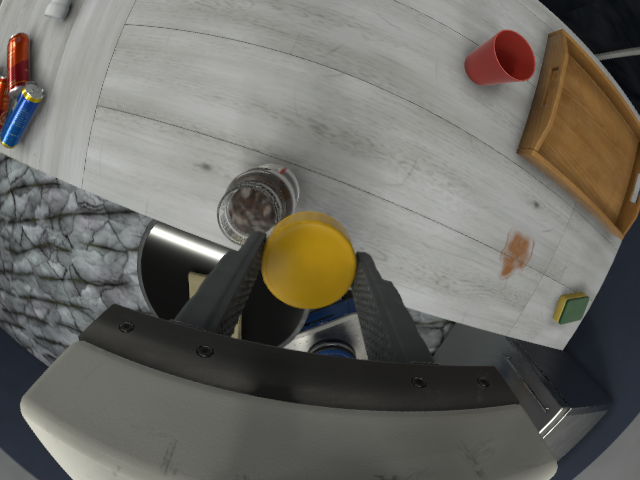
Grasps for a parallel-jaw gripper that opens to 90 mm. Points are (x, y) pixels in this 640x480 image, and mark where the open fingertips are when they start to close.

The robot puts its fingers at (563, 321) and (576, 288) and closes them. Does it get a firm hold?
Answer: Yes

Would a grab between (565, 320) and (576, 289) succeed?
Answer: Yes

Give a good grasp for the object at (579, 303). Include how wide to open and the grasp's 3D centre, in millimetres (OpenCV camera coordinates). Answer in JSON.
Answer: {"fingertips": [[553, 322], [565, 290]], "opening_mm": 86, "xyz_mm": [554, 156, 489]}

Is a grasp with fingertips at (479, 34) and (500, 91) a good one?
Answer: Yes

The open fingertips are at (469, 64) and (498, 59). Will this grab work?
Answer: Yes

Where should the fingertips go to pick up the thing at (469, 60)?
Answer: [[476, 38], [500, 90]]

